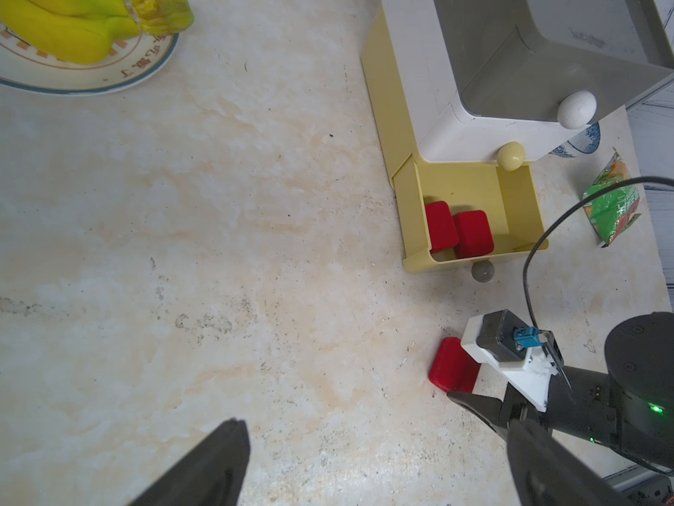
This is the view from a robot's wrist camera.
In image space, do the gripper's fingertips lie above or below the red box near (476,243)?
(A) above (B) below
B
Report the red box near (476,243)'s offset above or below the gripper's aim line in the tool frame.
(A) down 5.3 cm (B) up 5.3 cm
A
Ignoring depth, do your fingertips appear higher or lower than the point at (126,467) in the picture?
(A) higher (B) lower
A
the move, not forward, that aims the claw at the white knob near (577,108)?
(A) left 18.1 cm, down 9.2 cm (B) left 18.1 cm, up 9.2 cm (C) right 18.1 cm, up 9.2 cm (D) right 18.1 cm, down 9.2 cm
C
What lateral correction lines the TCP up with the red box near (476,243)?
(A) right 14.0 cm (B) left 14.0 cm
A
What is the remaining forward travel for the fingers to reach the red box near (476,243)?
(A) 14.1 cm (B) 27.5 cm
B
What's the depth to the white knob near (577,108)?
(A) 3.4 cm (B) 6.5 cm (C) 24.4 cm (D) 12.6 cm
C
